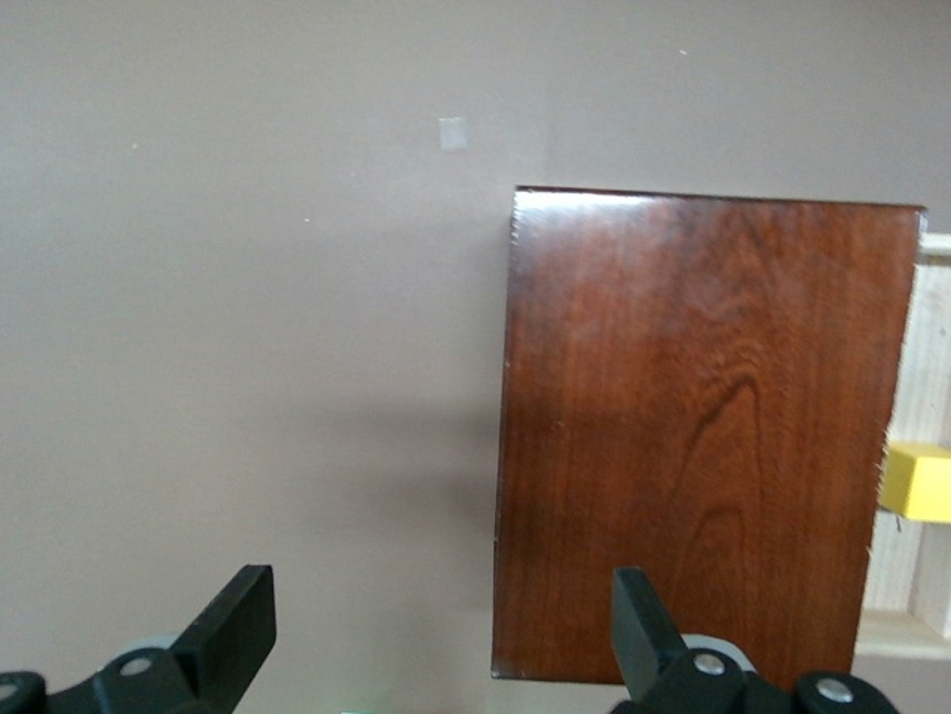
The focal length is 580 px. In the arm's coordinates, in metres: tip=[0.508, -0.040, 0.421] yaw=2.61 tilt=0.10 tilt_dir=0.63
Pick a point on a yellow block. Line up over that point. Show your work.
Yellow block: pixel (916, 487)
Going straight down, the gripper lands at: (486, 349)
Error right in the picture ≈ 0.319 m
Error up in the picture ≈ -0.081 m
Picture right, in the arm's axes = (cos(yaw), sin(yaw)) = (cos(2.61), sin(2.61)) = (-0.862, 0.507)
Picture up, in the arm's axes = (-sin(yaw), cos(yaw)) = (-0.507, -0.862)
Move = error right * picture right + error up * picture up = 0.319 * (-0.862, 0.507) + (-0.081) * (-0.507, -0.862) = (-0.234, 0.232) m
Target = tip + move = (0.508, -0.040) + (-0.234, 0.232) = (0.274, 0.192) m
Length of the move = sqrt((-0.234)^2 + 0.232^2) = 0.330 m
Already lined up (within 0.02 m)? 0.330 >= 0.02, so no
